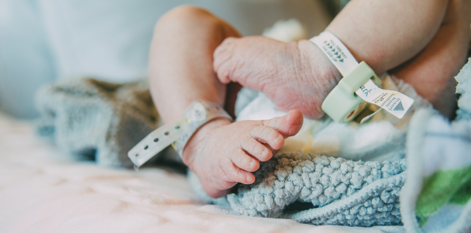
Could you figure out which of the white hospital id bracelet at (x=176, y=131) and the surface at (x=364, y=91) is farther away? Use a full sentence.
Depth comparison of the white hospital id bracelet at (x=176, y=131) and the surface at (x=364, y=91): the farther is the white hospital id bracelet at (x=176, y=131).

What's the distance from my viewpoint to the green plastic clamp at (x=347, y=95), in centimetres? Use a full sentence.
The green plastic clamp at (x=347, y=95) appears at a camera distance of 15 cm.

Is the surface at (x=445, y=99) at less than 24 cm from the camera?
Yes

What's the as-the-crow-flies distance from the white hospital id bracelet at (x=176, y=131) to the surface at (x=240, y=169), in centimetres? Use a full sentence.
The distance of the white hospital id bracelet at (x=176, y=131) from the surface at (x=240, y=169) is about 5 cm.

